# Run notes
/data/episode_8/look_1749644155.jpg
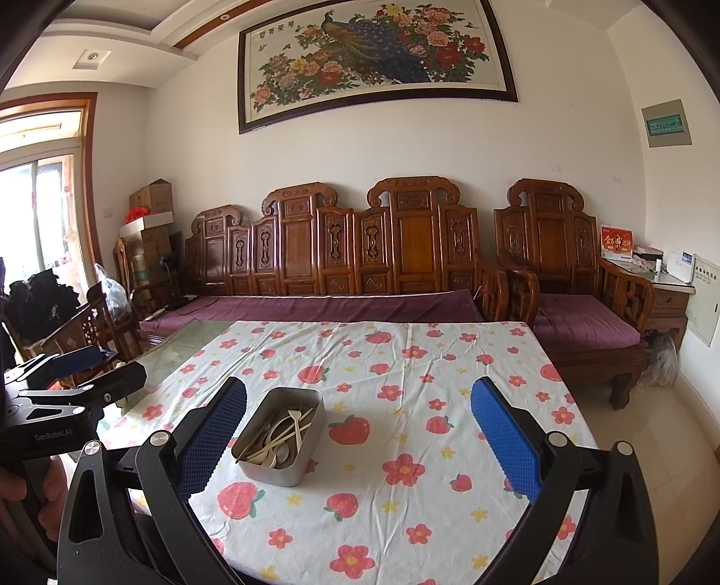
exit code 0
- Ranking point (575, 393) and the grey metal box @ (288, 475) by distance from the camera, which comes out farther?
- Point (575, 393)
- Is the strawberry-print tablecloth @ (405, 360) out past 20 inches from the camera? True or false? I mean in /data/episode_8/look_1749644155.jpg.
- True
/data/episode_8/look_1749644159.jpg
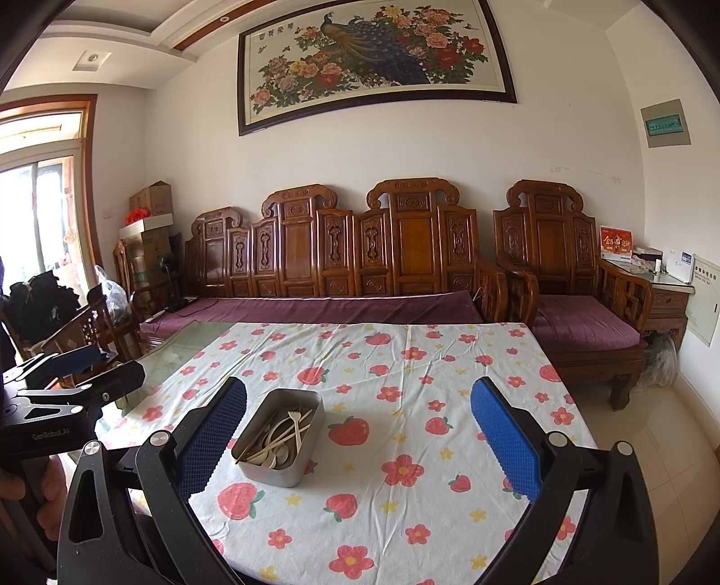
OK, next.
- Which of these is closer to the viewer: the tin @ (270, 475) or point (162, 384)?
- The tin @ (270, 475)
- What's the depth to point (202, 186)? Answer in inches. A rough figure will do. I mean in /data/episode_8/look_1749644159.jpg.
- 69 inches
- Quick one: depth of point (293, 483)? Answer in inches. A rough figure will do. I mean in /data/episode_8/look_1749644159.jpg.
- 15 inches
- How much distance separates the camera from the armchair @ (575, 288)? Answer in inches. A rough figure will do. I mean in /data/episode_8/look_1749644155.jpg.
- 49 inches
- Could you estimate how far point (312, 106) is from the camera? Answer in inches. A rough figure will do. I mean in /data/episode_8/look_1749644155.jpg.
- 54 inches
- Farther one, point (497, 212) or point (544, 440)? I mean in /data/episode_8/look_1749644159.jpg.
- Point (497, 212)
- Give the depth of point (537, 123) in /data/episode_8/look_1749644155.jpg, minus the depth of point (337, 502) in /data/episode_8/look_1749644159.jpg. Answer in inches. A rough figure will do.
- 30 inches
